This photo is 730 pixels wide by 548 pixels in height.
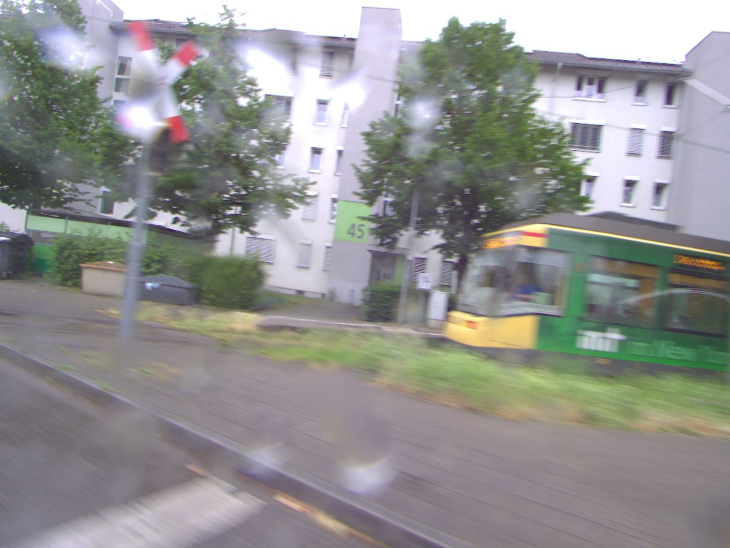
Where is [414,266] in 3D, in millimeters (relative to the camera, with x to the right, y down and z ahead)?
(2793, -374, 25010)

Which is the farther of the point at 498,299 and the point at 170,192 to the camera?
the point at 170,192

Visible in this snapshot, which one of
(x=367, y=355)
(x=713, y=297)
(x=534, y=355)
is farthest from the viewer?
(x=713, y=297)

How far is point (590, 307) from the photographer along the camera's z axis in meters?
9.58

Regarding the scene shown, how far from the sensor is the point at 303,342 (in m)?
9.44

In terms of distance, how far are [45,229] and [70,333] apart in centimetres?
1145

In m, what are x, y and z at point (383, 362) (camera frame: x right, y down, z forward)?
(0.31, 1.39, 7.31)

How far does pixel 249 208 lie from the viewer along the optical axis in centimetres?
1799

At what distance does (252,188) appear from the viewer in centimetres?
1778

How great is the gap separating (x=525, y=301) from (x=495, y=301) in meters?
0.61

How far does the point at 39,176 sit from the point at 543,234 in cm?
1860

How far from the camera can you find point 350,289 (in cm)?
2329

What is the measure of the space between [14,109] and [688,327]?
868 inches

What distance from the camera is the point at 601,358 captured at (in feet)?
28.8

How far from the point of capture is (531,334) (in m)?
8.63

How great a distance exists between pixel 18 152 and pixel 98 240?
4039 mm

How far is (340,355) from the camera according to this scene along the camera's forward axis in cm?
748

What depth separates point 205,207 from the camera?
622 inches

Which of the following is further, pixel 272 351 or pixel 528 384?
pixel 272 351

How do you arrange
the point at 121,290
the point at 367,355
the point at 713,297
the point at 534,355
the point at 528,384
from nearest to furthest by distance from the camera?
1. the point at 528,384
2. the point at 367,355
3. the point at 534,355
4. the point at 713,297
5. the point at 121,290

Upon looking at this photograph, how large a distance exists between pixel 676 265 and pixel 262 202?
13.2 m

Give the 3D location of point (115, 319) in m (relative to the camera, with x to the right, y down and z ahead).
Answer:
(-5.29, 0.95, 9.77)

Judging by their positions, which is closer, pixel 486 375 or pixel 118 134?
pixel 486 375
